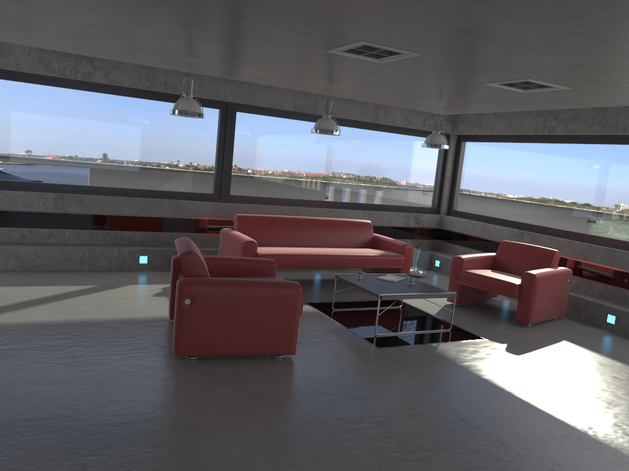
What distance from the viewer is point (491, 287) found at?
6.71 metres

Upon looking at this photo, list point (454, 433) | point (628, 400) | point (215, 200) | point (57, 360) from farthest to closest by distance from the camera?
1. point (215, 200)
2. point (628, 400)
3. point (57, 360)
4. point (454, 433)

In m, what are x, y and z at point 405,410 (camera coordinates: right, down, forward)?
(0.66, 1.26, 3.93)

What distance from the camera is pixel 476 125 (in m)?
9.40

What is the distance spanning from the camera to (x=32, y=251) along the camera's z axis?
6848mm

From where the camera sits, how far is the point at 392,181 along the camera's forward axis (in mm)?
9690

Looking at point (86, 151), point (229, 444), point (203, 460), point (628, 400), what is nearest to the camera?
point (203, 460)

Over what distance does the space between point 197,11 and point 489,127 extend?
659cm

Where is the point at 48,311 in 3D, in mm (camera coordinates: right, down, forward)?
(-2604, 750, 5340)

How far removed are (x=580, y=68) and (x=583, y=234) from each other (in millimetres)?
3995

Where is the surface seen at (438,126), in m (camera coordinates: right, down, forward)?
(1.77, -1.56, 7.77)

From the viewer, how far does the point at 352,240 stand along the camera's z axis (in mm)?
8299

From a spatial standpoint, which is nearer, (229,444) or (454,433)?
(229,444)

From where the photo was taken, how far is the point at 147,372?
414 centimetres

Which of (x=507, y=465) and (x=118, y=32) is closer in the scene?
(x=507, y=465)

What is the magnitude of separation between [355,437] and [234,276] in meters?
2.41

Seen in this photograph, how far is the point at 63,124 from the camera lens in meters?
7.19

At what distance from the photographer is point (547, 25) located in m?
3.23

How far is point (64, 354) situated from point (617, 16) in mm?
4417

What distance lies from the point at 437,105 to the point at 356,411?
4.96m

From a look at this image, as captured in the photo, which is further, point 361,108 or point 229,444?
point 361,108

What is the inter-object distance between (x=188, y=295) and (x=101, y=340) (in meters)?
1.00

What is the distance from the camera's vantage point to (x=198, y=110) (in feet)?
20.1
